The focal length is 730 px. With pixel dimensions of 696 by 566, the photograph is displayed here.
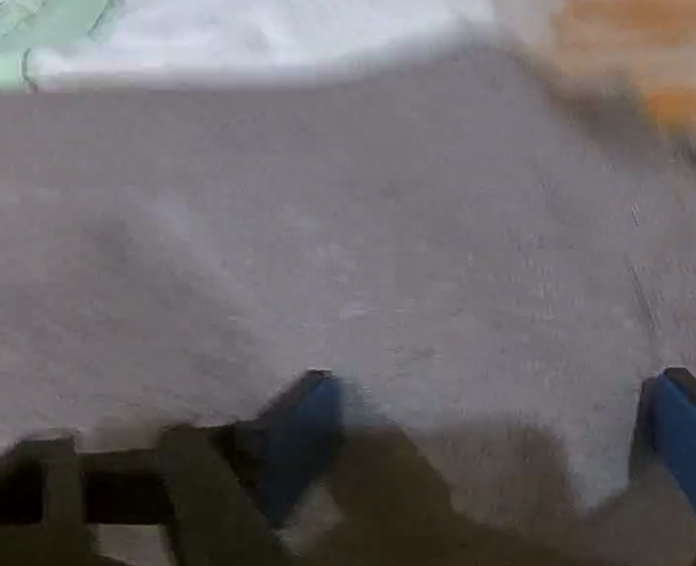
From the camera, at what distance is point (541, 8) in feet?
1.028

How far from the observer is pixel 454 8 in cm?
33.0

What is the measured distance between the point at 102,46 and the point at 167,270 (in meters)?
0.260

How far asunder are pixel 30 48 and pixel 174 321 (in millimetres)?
342

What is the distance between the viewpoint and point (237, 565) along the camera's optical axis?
68 millimetres

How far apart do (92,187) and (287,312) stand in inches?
3.67

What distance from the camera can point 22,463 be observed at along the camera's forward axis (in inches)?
3.49

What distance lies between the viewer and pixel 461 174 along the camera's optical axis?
18.8 cm

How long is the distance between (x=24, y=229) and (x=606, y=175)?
0.181 metres

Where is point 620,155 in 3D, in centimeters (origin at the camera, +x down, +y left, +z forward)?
(-3.4, -7.2, 18.3)

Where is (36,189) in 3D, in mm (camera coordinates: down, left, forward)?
(-30, 109, 237)

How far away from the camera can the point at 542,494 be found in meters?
0.131

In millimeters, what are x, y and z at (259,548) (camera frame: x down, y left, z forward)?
(26, 10, 70)

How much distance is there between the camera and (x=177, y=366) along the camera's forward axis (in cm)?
16.1

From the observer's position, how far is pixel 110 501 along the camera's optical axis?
88mm

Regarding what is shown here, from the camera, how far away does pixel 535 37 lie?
29.8 centimetres

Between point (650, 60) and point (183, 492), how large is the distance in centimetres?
25.4
